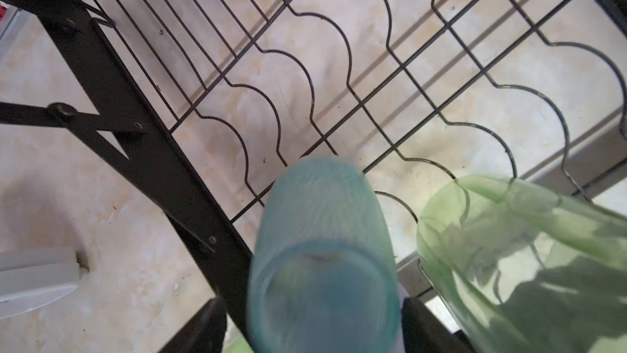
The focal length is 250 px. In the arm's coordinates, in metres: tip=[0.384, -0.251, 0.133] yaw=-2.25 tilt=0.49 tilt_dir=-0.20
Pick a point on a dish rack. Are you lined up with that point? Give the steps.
Dish rack: pixel (185, 34)
Spot straight below the gripper: (343, 230)
Error right in the image ≈ -0.140 m
Error up in the image ≈ 0.159 m
Image right, in the arm's axes = (cos(yaw), sin(yaw)) = (cos(-2.25), sin(-2.25)) = (-0.628, -0.778)
Image up, in the arm's axes = (-sin(yaw), cos(yaw)) = (0.778, -0.628)
Move = error right × image right + error up × image up = -0.140 × (-0.628, -0.778) + 0.159 × (0.778, -0.628) = (0.212, 0.009) m
New position = tip + move = (0.384, -0.251) + (0.212, 0.009) = (0.596, -0.242) m
Length of the move = √(0.212² + 0.009²) = 0.212 m
Lined up (within 0.02 m)? 0.212 ≥ 0.02, so no
